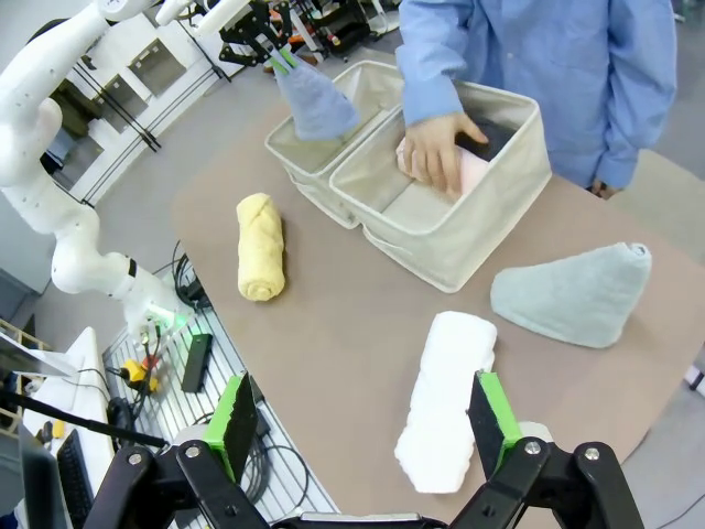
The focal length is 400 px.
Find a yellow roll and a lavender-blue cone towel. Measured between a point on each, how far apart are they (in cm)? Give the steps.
Yellow roll: pixel (261, 248), depth ≈ 69.9 cm
Lavender-blue cone towel: pixel (314, 101), depth ≈ 57.8 cm
Difference in the image plane ≈ 24.3 cm
Depth difference = 69.9 - 57.8 = 12.1 cm
Total distance = √(difference in the image plane² + depth difference²) = √(24.3² + 12.1²) = 27.1 cm
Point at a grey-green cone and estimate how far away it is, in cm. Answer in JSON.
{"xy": [575, 295], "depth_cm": 37.8}
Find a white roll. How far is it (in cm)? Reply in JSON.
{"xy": [446, 400], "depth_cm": 43.4}
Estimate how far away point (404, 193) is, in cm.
71.0
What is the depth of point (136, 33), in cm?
326.4
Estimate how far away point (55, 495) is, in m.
0.770
